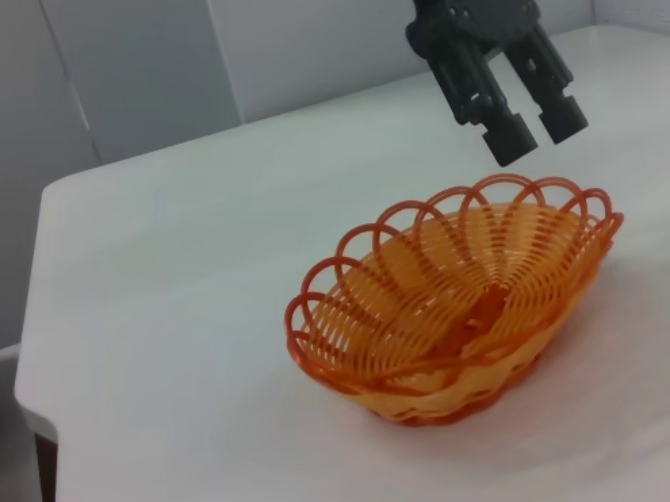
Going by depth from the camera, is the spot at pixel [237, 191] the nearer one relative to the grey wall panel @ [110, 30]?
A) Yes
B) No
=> A
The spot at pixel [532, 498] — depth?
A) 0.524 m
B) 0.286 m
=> B
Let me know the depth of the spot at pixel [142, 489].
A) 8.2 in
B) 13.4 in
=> B
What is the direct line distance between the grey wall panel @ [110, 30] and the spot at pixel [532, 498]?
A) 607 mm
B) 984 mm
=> B
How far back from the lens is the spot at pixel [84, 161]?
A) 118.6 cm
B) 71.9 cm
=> A
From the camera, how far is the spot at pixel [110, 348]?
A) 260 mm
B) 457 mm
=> B
